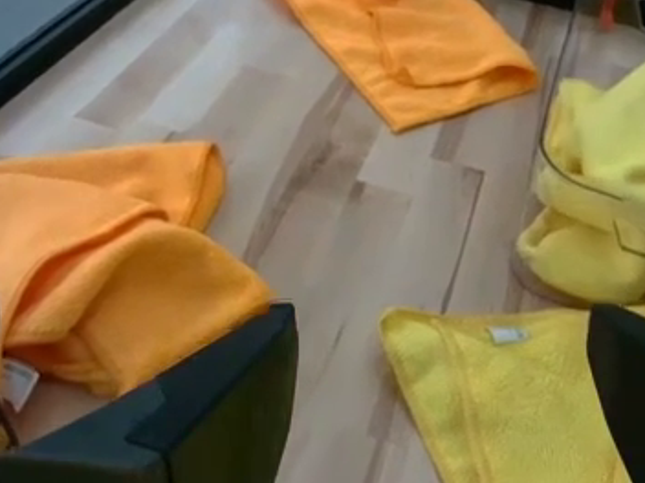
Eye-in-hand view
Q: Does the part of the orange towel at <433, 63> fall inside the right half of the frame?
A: yes
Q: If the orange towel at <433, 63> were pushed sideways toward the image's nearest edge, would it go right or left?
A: right
